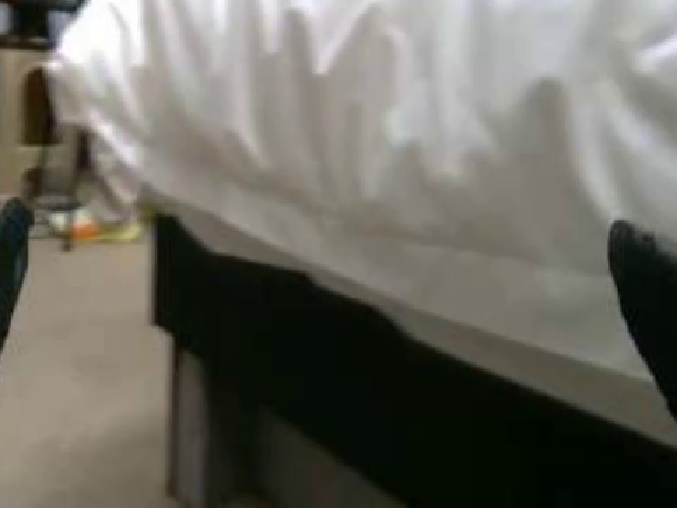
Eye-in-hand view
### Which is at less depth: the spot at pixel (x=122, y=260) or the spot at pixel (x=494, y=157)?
The spot at pixel (x=494, y=157).

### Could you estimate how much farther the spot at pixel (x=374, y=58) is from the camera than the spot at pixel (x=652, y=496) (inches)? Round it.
3 in.

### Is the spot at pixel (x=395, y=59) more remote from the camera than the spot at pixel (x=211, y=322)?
No.

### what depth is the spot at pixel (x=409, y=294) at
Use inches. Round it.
19 in.

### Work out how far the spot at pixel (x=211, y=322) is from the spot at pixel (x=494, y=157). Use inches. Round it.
17 in.

